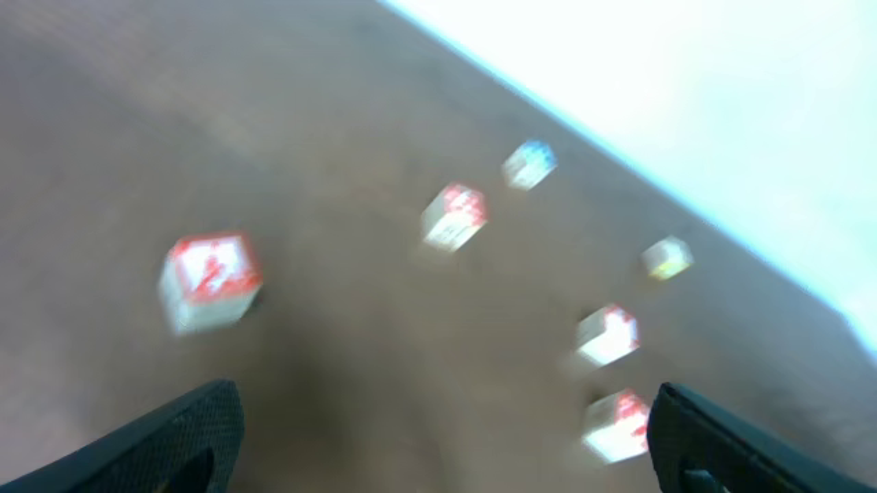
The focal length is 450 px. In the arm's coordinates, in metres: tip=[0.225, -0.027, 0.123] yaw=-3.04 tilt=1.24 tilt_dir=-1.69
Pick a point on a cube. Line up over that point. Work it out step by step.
Cube: at (211, 275)
Going straight down, the gripper lands: below the image
Error right in the image ~ -0.051 m
Error up in the image ~ 0.082 m
Image right, in the arm's axes = (cos(yaw), sin(yaw)) = (cos(-3.04), sin(-3.04)) = (-0.995, -0.101)
Image up, in the arm's axes = (-sin(yaw), cos(yaw)) = (0.101, -0.995)
Move = error right * image right + error up * image up = -0.051 * (-0.995, -0.101) + 0.082 * (0.101, -0.995) = (0.059, -0.076) m
Goal = tip + move = (0.225, -0.027) + (0.059, -0.076) = (0.284, -0.103) m
Length of the move = sqrt(0.059**2 + (-0.076)**2) = 0.096 m
Lined up before moving (within 0.02 m)? 0.096 >= 0.02, so no
